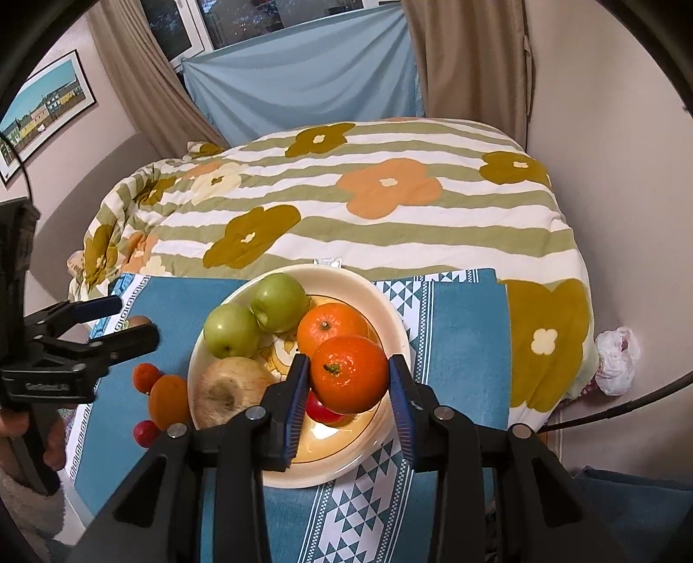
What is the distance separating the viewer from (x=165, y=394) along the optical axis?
0.610 feet

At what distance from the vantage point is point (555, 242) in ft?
1.406

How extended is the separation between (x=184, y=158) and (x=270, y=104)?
2.143 feet

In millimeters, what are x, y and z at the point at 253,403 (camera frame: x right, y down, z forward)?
(-63, 72, 159)

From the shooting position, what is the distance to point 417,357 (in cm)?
21.5

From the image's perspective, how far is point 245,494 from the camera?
0.142 feet

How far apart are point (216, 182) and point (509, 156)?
1087mm

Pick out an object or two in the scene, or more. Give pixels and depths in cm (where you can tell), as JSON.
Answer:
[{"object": "cream bowl", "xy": [390, 316], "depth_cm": 20.8}, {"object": "tan pear", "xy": [228, 391], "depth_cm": 16.2}, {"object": "white plastic bag", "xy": [615, 366]}, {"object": "tangerine", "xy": [349, 379], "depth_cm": 10.4}]

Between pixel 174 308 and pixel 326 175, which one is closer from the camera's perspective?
pixel 174 308

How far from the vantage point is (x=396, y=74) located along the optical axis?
3.127 ft

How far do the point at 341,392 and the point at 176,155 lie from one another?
1973 millimetres

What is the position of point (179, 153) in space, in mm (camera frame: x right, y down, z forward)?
(-1140, -967, 1349)

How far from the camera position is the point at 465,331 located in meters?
0.214

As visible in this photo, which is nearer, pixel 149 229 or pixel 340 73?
pixel 149 229

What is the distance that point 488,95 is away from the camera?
832 millimetres

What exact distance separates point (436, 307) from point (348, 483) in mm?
171

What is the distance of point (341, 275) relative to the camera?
24.4 centimetres

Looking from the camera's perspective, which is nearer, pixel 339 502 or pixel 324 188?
pixel 339 502
